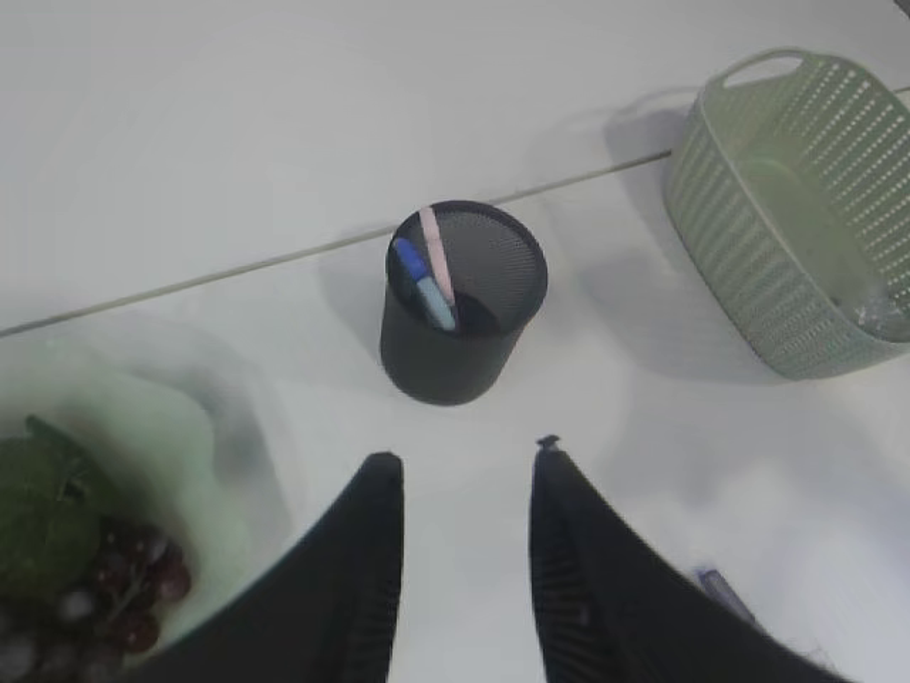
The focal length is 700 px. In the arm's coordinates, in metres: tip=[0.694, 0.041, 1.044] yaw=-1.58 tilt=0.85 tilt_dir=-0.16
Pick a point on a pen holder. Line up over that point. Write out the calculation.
Pen holder: at (498, 266)
Where the gripper would land: (372, 620)
Error right in the image ≈ 0.051 m
Error up in the image ≈ 0.169 m
Image right, in the arm's axes = (cos(yaw), sin(yaw)) = (cos(-1.58), sin(-1.58)) = (-0.009, -1.000)
Image up, in the arm's axes = (-sin(yaw), cos(yaw)) = (1.000, -0.009)
Move = error right * image right + error up * image up = 0.051 * (-0.009, -1.000) + 0.169 * (1.000, -0.009) = (0.169, -0.053) m
New position = tip + move = (0.694, 0.041) + (0.169, -0.053) = (0.863, -0.012) m
Length of the move = sqrt(0.169^2 + (-0.053)^2) = 0.177 m
Lined up before moving (within 0.02 m)? 0.177 >= 0.02, so no
